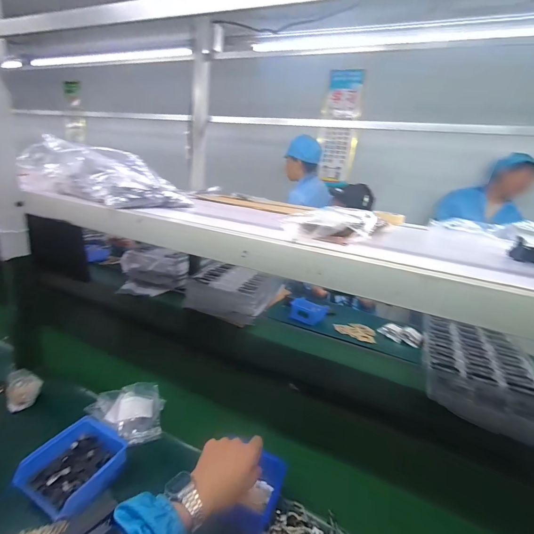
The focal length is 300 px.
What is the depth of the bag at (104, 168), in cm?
69.3
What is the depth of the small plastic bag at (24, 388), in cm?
68.1
